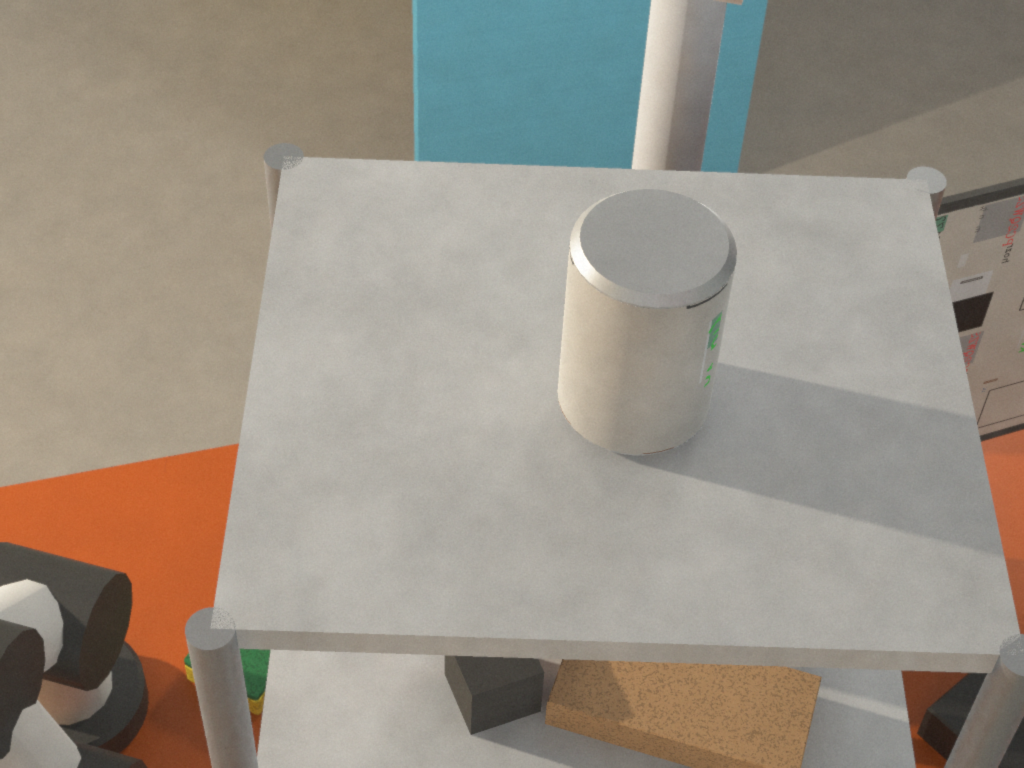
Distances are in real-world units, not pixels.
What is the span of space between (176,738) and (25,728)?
23.1cm

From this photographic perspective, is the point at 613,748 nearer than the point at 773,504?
No

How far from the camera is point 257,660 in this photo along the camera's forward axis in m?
1.401

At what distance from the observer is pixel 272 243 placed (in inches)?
35.73

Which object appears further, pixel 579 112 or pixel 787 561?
pixel 579 112

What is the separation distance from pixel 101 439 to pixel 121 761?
5.075 feet

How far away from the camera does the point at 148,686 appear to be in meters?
1.415

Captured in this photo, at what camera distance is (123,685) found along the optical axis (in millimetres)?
1375

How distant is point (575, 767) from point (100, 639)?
0.487m

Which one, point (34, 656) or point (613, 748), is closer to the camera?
point (613, 748)

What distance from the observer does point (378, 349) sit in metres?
0.861

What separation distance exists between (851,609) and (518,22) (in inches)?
82.43

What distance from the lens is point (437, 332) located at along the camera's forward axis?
87.0 centimetres

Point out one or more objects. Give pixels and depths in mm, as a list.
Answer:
- block (494, 689): 913 mm

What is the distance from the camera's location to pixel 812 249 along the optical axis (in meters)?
0.918

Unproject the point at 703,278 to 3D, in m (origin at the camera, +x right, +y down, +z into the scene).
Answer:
(0.083, -0.046, 0.747)

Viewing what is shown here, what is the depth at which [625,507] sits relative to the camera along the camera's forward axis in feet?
2.631

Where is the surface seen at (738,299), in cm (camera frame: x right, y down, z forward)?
(11.7, -4.4, 89.2)
